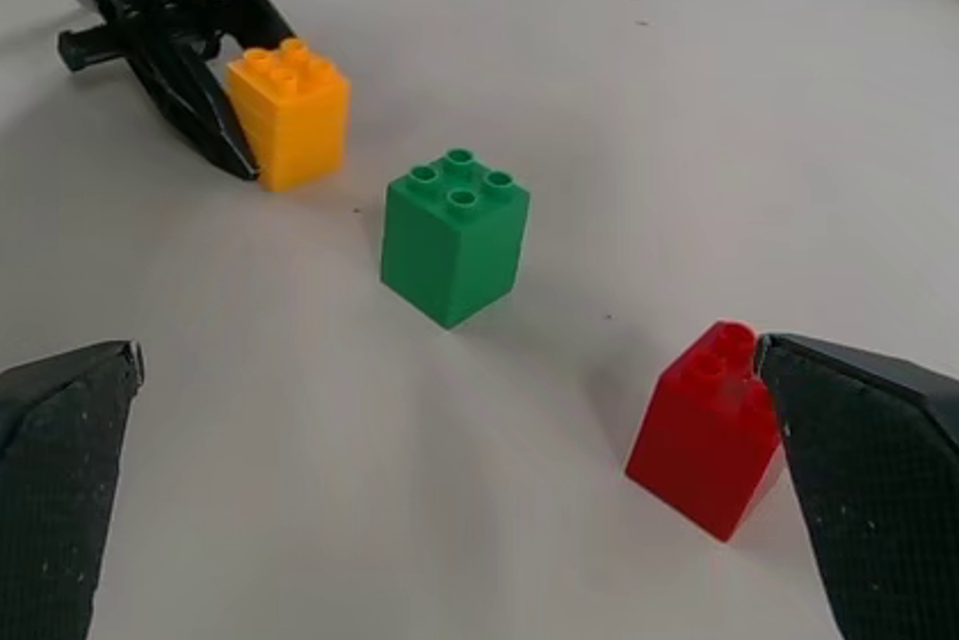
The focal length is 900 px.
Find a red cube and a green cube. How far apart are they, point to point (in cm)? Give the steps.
Red cube: pixel (706, 456), depth ≈ 21.2 cm
Green cube: pixel (453, 211), depth ≈ 25.2 cm
Gap in the image plane ≈ 8.5 cm
Depth gap = 25.2 - 21.2 = 4.0 cm
Straight-line distance = √(gap in the image plane² + depth gap²) = √(8.5² + 4.0²) = 9.4 cm
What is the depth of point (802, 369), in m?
0.094
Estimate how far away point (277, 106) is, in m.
0.299
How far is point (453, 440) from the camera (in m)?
0.245
